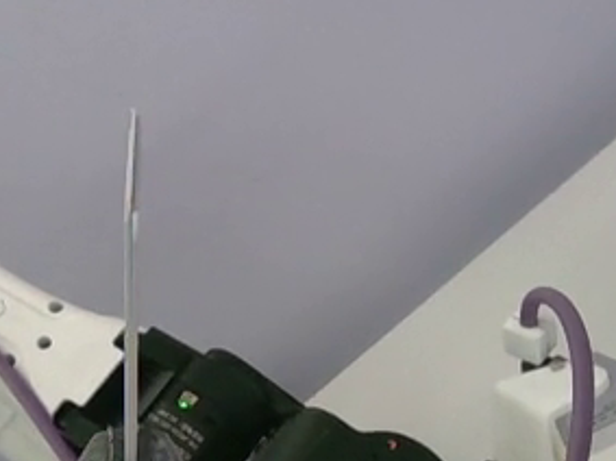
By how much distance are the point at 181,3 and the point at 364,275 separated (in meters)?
0.321

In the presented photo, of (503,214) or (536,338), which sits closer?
(536,338)

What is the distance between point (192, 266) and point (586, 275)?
0.350m

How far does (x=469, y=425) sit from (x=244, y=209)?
12.12 inches

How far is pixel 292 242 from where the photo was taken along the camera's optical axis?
861mm

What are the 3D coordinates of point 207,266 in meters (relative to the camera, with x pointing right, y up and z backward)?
(-0.099, -0.035, -0.840)

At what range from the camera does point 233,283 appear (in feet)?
2.797

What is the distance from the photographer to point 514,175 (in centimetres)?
91.7

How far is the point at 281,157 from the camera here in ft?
2.752

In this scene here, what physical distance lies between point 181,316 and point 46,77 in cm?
26.3

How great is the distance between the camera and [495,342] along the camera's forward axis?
28.06 inches

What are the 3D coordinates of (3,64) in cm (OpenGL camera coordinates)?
(-26.7, 14.8, -73.8)

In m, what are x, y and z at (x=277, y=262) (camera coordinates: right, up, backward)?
(-0.032, -0.032, -0.861)

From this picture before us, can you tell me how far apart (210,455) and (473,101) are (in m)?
0.611

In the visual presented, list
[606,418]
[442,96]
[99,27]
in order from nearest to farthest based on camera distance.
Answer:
[606,418] → [99,27] → [442,96]

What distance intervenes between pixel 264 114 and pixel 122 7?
162mm

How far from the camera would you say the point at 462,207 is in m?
0.908

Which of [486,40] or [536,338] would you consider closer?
[536,338]

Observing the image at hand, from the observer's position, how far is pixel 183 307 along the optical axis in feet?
2.761

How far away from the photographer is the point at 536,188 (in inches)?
36.53

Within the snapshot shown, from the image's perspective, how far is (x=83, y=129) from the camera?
772mm

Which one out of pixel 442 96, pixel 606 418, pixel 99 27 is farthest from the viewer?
pixel 442 96
